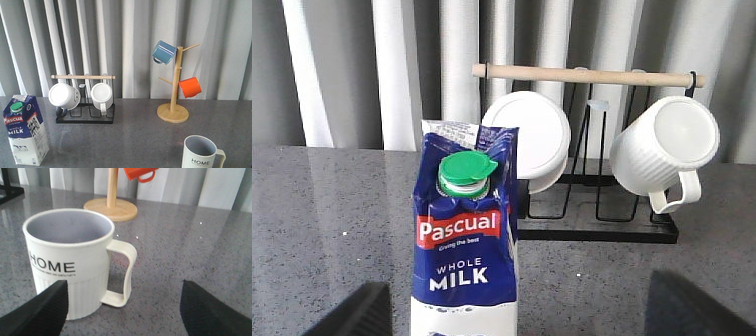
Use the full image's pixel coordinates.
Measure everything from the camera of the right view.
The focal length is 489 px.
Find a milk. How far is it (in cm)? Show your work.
Pixel: (466, 294)
Edge pixels: (414, 262), (517, 264)
Apparent size = sqrt((517 - 414)^2 + (264 - 262)^2) = 103 px
True size: about 6.3 cm
Distance from the camera = focal length * true size / apparent size = 489 * 6.3 / 103 = 29.9 cm
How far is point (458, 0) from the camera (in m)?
0.600
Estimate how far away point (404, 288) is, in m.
0.468
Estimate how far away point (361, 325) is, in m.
0.090
